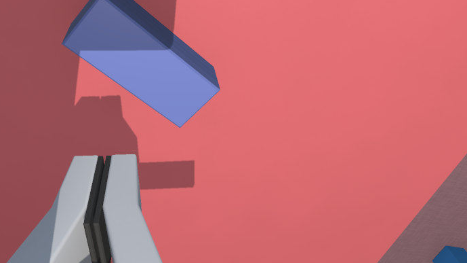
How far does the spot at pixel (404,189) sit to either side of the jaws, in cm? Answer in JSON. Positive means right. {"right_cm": 18.2}
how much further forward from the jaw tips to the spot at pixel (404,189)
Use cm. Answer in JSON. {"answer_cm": 10.2}
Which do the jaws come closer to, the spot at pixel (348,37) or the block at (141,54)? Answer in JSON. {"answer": "block at (141,54)"}
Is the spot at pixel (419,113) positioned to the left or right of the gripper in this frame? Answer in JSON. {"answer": "right"}
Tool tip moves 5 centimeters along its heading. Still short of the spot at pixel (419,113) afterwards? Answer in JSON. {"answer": true}
